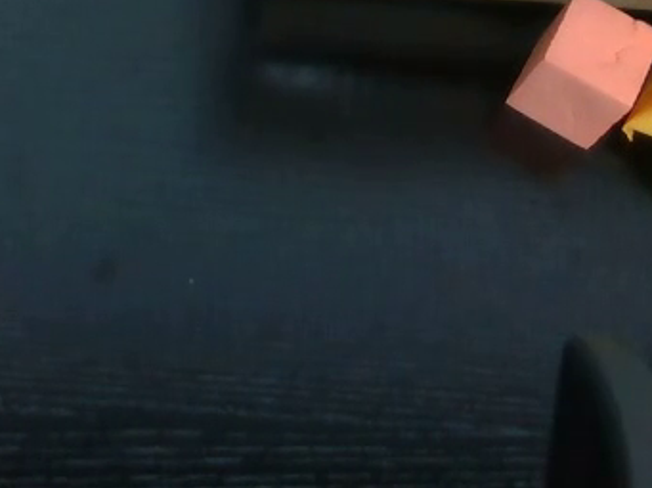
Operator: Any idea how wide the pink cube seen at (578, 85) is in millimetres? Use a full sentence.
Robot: Side to side, the width of the pink cube seen at (578, 85) is about 40 millimeters.
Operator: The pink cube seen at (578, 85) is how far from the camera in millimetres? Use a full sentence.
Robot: The camera is separated from the pink cube seen at (578, 85) by 427 millimeters.
